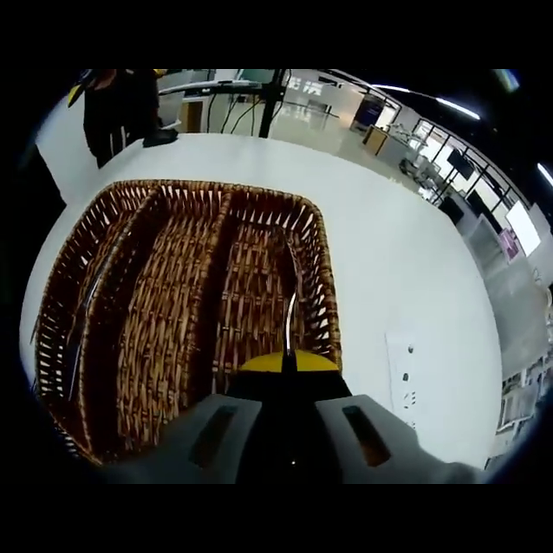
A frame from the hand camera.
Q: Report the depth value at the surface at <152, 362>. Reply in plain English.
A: The scene depth at the surface at <152, 362> is 0.104 meters.
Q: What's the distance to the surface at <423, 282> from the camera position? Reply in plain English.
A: Looking through the camera, the surface at <423, 282> is about 0.218 meters away.
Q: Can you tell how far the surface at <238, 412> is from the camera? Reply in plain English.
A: From the lens, the surface at <238, 412> is about 0.052 meters away.
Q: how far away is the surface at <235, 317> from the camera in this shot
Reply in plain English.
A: The surface at <235, 317> lies at roughly 0.138 meters from the camera.
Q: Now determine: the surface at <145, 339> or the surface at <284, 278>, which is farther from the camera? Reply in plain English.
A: Between the surface at <145, 339> and the surface at <284, 278>, the greater distance from the camera belongs to the surface at <284, 278>.
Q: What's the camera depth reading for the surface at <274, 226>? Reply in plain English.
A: The distance from the camera to the surface at <274, 226> is 0.188 meters.
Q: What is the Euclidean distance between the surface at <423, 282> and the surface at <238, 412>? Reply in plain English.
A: As the crow flies, the surface at <423, 282> to the surface at <238, 412> is 0.296 meters.
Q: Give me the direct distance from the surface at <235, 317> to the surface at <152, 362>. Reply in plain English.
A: Taking depth into account, the surface at <235, 317> and the surface at <152, 362> are 0.079 meters apart.
